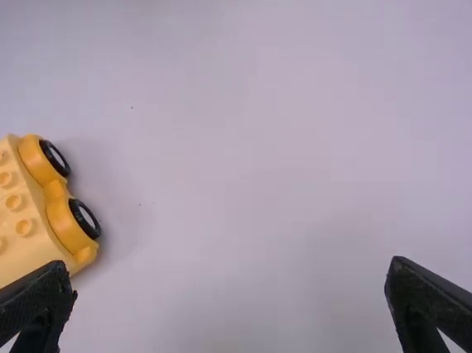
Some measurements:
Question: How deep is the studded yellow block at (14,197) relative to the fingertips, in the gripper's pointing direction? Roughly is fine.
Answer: 73 mm

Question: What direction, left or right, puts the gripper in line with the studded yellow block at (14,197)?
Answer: left

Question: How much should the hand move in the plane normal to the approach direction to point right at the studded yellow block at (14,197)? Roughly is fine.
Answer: left: 113 mm, down: 20 mm

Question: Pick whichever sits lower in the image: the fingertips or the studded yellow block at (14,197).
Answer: the fingertips

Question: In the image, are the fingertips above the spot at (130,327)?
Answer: yes

